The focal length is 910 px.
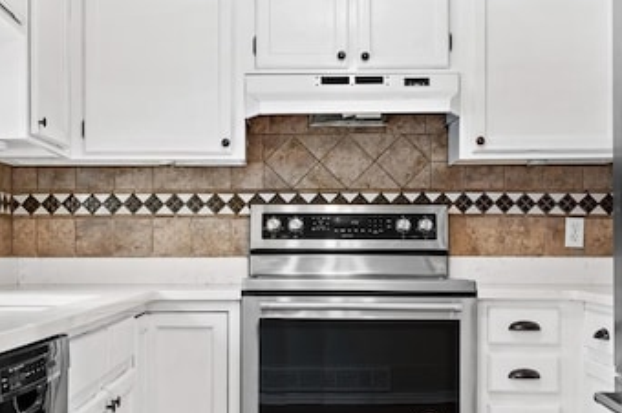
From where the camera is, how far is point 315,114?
11.7ft

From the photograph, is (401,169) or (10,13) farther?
(401,169)

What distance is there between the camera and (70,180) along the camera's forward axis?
3648mm

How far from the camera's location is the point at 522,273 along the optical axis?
3.65m

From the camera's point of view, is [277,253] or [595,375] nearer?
[595,375]

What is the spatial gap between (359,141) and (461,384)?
1.10 meters

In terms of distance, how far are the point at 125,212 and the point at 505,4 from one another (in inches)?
65.6

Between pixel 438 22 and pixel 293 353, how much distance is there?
132cm

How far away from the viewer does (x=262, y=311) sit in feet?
10.0

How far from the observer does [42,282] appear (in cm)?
361

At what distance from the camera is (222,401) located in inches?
120

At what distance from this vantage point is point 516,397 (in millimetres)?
3077

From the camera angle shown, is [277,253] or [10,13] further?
[277,253]

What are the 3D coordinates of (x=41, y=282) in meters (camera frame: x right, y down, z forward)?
(-1.09, 0.31, 3.61)

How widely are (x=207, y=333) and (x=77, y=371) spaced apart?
1.07 metres

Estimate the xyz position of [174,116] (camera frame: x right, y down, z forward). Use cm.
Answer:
(-50, -33, 334)

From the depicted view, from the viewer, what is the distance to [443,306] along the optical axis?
305 cm

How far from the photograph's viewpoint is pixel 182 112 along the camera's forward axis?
11.0 feet

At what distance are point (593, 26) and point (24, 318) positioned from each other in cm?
242

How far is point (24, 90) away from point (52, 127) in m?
0.26

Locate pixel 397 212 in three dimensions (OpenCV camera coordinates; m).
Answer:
(0.34, 0.03, 3.60)
